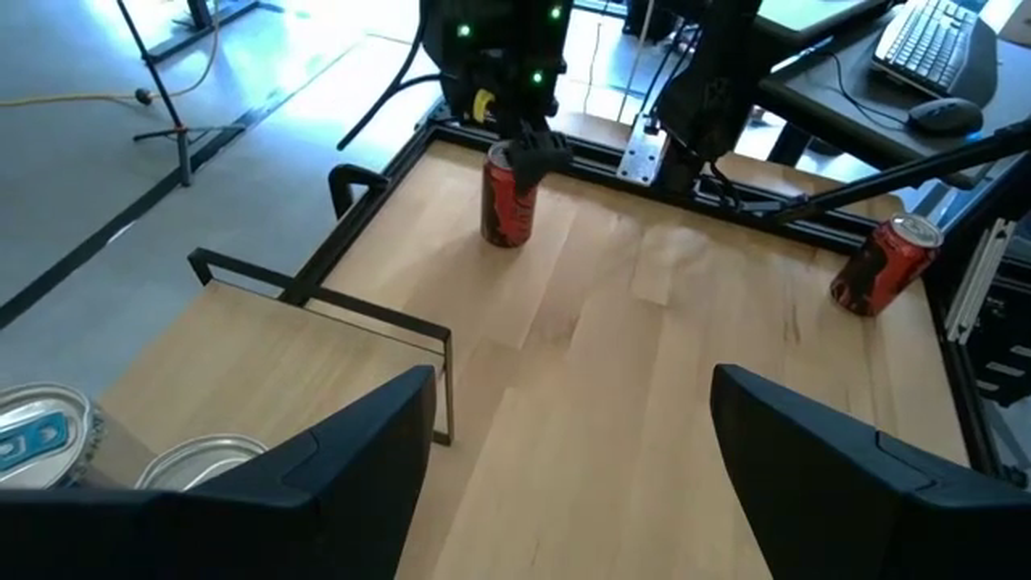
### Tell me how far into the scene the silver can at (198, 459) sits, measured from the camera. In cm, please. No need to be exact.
Looks like 19 centimeters.

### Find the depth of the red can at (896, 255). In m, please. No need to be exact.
The camera is 0.57 meters from the red can at (896, 255).

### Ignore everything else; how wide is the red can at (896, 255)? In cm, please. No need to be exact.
About 6 centimeters across.

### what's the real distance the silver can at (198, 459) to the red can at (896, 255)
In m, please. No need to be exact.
Close to 0.67 meters.

